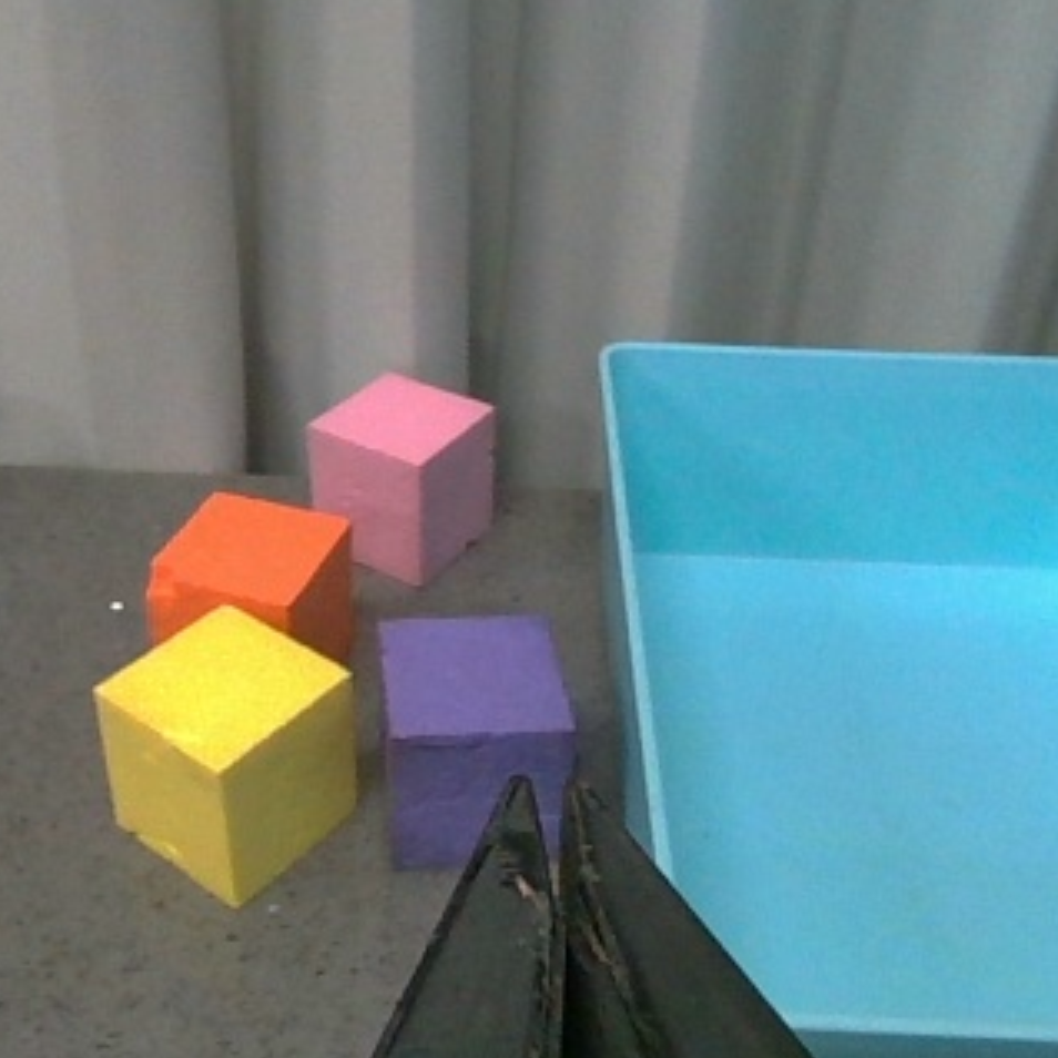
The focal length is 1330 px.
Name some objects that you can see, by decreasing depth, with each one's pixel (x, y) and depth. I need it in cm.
pink cube: [407, 460], 55.5 cm
orange cube: [287, 567], 47.9 cm
purple cube: [474, 703], 41.8 cm
yellow cube: [227, 743], 39.9 cm

